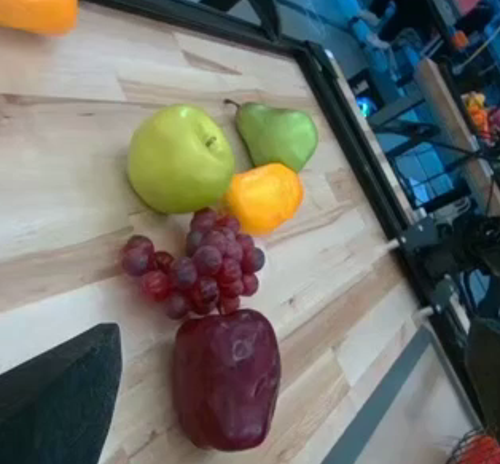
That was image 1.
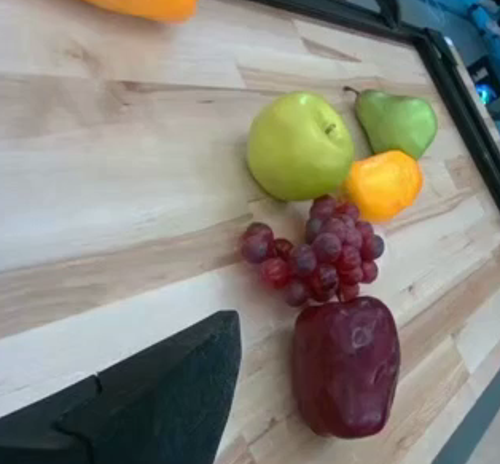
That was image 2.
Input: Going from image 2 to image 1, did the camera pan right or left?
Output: Right
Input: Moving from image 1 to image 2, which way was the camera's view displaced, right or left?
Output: Left
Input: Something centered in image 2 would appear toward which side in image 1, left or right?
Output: Left
